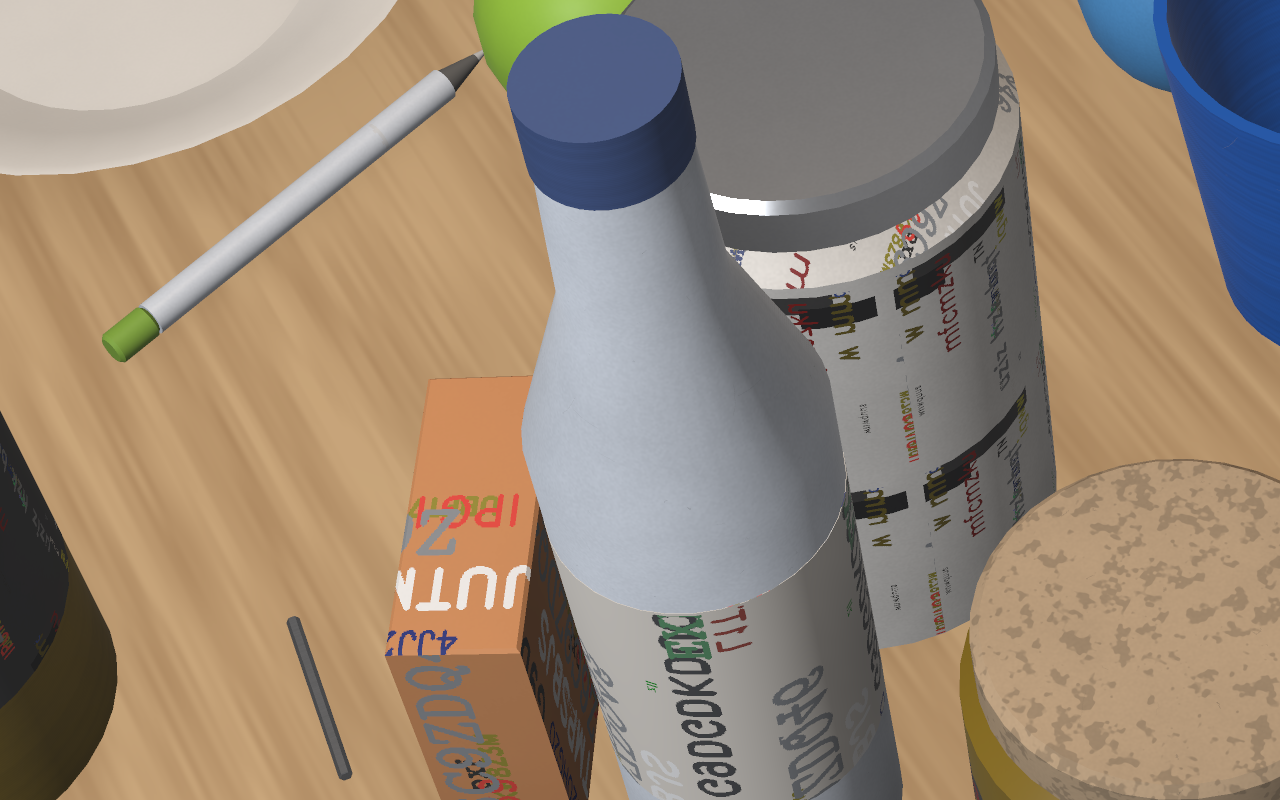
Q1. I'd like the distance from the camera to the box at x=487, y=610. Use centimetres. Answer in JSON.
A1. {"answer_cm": 68.3}

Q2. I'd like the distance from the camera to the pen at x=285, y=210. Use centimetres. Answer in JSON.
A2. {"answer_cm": 85.9}

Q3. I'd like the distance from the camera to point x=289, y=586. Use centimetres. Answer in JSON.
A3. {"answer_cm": 79.3}

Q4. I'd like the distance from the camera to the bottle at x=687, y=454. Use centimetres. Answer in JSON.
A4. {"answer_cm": 60.0}

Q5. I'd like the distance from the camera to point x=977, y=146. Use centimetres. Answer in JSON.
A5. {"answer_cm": 65.3}

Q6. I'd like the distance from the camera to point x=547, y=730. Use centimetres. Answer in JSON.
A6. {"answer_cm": 70.0}

